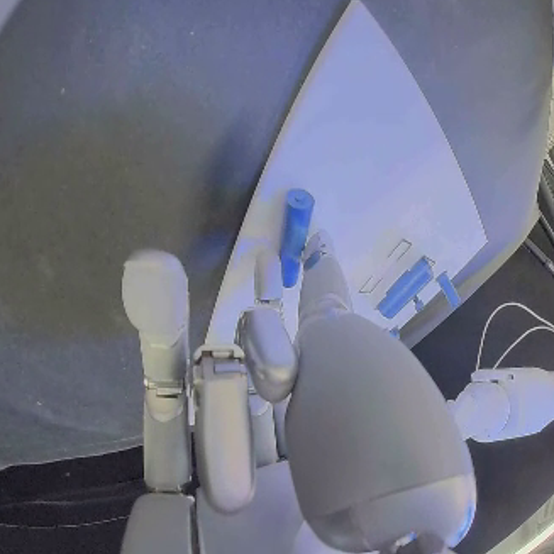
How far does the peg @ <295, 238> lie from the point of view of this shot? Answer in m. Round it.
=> 0.12 m
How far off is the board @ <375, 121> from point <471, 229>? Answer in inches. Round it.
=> 9 in
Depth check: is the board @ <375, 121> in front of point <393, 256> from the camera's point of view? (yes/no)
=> yes
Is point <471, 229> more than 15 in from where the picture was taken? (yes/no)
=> no
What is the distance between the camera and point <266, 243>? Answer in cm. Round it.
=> 13 cm
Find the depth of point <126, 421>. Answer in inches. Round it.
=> 9 in
